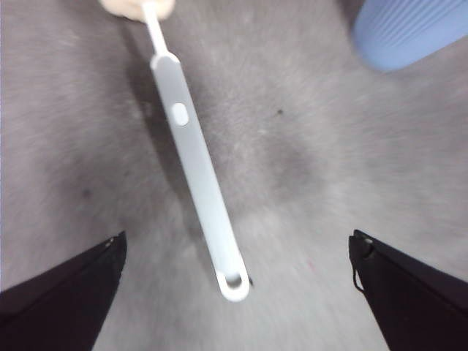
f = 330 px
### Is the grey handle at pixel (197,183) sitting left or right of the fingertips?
Left.

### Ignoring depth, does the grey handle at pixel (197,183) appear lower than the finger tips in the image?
No.

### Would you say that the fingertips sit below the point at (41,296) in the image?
No.

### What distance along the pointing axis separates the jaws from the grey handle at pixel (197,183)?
3.5 inches.

